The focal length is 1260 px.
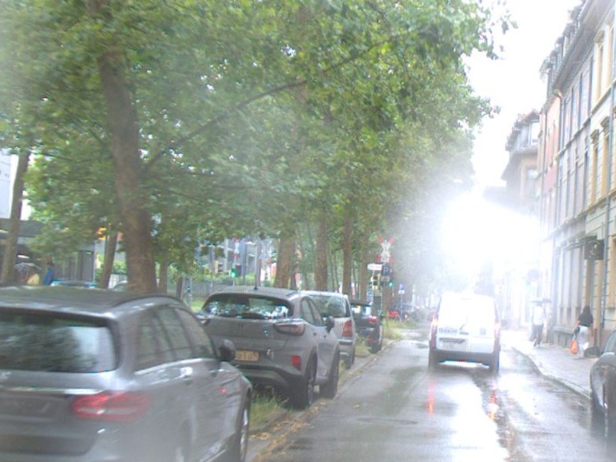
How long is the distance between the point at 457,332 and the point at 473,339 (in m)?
0.42

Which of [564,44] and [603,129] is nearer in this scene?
[603,129]

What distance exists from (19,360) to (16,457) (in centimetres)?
53

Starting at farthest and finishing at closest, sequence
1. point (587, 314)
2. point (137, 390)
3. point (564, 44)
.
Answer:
point (564, 44)
point (587, 314)
point (137, 390)

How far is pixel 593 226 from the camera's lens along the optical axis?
42.1m

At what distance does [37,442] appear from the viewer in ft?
24.5

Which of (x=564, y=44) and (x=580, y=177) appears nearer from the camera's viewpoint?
(x=580, y=177)

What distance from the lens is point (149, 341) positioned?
7.53 m

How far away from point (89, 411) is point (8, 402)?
48 centimetres

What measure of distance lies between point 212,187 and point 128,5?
2.97 m

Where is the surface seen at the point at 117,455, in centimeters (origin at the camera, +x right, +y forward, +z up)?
(-109, 744, -124)

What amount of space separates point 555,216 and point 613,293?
18.9 metres

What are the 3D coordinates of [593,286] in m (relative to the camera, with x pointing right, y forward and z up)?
(9.83, 42.79, -1.77)

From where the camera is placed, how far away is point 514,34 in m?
15.3

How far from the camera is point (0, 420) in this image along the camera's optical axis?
750 centimetres

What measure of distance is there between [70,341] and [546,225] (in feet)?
185

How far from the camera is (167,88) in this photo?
1410 centimetres

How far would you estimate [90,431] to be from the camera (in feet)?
24.4

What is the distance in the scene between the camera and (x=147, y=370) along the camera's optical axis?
301 inches

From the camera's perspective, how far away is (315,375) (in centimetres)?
1678

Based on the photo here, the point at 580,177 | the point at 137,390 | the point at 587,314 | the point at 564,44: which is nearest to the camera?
the point at 137,390

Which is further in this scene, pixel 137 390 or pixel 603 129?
pixel 603 129

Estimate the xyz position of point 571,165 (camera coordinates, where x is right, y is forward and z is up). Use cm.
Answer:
(1062, 5038, 256)
